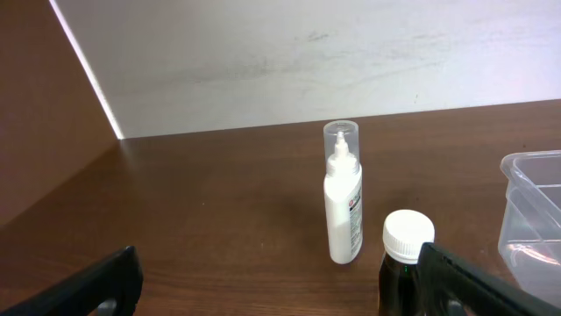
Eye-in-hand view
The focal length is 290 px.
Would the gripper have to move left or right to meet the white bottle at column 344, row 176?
right

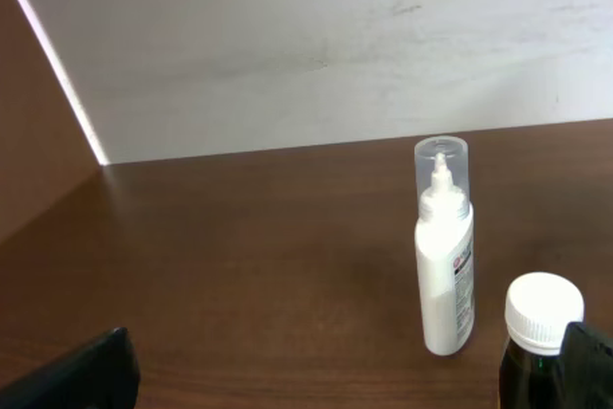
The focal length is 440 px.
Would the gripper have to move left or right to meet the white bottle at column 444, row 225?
right

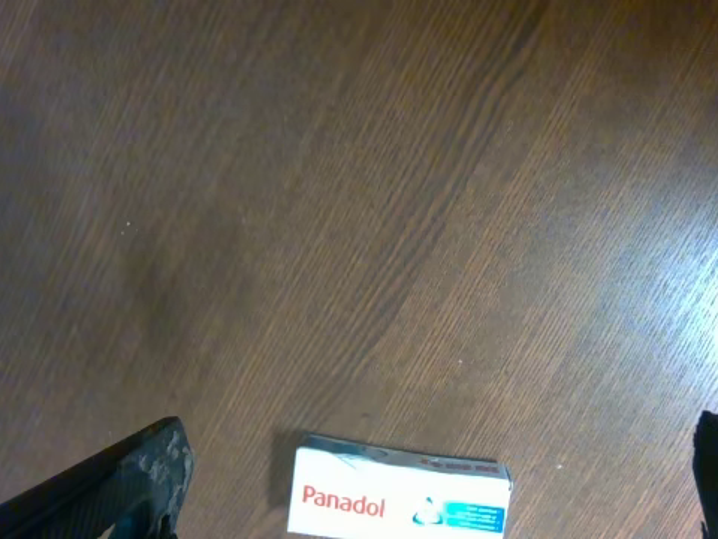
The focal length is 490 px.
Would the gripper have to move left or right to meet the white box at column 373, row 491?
left

